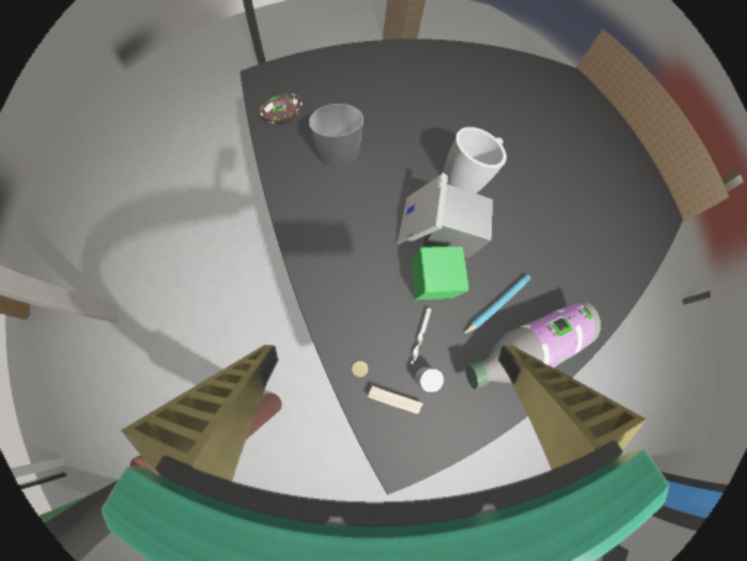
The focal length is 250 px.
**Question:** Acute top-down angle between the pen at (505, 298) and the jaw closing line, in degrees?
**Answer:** 35

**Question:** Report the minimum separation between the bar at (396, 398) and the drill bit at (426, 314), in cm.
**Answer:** 4

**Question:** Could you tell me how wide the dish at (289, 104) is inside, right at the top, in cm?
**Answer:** 7

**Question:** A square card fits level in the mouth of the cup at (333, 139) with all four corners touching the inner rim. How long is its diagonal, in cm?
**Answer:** 7

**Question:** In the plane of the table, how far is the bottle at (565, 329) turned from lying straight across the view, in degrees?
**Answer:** 14

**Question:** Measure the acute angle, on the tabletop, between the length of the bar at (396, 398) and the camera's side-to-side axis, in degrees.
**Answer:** 22

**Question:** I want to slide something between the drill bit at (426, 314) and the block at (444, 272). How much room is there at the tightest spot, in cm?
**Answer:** 1

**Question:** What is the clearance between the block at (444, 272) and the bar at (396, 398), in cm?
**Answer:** 11

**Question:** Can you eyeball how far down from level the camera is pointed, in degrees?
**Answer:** 76

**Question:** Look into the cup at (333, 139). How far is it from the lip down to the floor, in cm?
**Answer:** 7

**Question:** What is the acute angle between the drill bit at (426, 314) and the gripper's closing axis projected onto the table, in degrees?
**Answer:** 72

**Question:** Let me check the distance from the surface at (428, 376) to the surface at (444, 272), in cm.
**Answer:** 11

